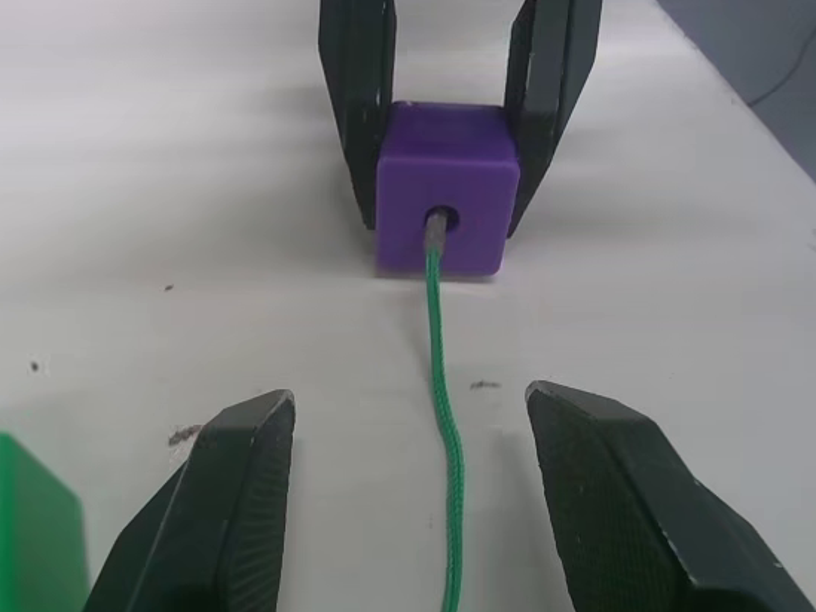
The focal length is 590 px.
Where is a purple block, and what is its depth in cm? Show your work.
Position in the image: (446, 156)
Edge pixels: (376, 186), (514, 192)
Apparent span = sqrt((514 - 376)^2 + (192 - 186)^2) = 138 px
True span ≈ 2.9 cm
Distance from the camera = focal length * true span / apparent span = 590 * 2.9 / 138 = 12.4 cm
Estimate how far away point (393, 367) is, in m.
0.125
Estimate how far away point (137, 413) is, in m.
0.121
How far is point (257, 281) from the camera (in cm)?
14.2
